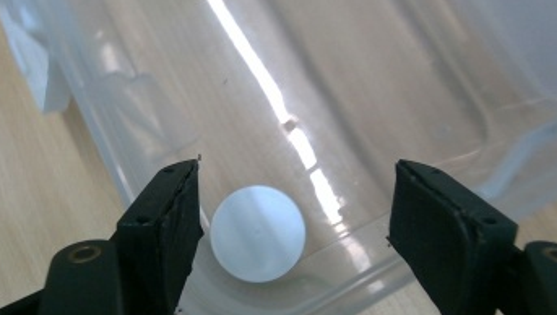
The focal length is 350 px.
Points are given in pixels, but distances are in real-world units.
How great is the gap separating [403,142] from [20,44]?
0.207 meters

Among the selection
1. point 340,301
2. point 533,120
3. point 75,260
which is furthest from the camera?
point 533,120

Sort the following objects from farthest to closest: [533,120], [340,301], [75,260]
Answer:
[533,120], [340,301], [75,260]

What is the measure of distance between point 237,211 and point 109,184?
0.256 feet

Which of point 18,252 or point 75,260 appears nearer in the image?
point 75,260

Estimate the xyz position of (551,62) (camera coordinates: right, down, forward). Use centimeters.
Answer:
(17.1, -6.0, 22.7)

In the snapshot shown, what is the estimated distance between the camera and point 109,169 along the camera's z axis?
0.205m

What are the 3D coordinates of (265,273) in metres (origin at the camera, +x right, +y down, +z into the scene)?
(-0.007, 0.065, 0.198)

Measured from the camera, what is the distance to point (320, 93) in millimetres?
218

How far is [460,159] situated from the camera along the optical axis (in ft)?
0.699

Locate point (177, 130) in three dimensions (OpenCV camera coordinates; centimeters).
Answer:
(-6.1, -1.6, 21.1)

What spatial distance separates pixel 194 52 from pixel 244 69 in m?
0.034

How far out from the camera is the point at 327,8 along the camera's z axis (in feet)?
0.752

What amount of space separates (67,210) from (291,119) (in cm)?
14.3

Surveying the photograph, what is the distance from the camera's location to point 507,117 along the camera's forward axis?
21.9cm

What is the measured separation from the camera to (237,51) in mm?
222

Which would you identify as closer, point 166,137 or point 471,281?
point 471,281

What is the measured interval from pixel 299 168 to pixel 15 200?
169 millimetres

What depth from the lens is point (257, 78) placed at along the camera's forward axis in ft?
0.718

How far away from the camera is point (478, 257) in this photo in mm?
69

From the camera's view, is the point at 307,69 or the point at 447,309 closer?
the point at 447,309

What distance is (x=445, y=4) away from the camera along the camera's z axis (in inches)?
9.17

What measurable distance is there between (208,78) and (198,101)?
0.016 m
